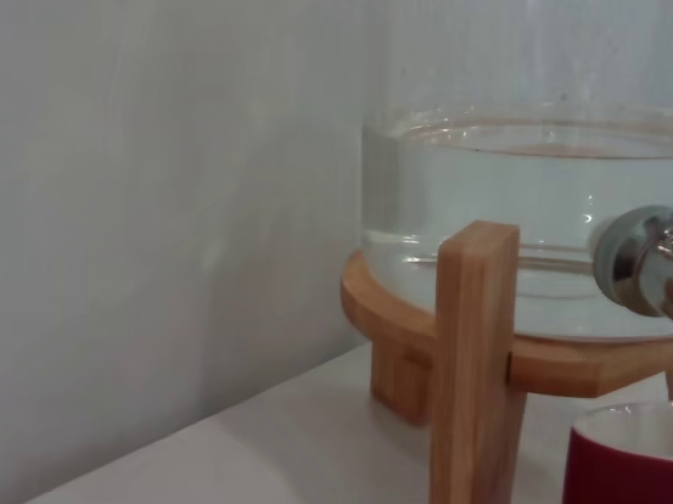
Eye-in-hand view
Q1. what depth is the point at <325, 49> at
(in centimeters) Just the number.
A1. 39.6

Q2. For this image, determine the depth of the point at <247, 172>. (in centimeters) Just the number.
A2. 37.8

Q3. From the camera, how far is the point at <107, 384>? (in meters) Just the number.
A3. 0.349

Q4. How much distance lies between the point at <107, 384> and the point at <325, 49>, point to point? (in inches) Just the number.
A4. 8.0

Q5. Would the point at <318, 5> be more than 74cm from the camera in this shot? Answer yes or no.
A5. No.

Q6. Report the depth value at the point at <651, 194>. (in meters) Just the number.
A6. 0.220

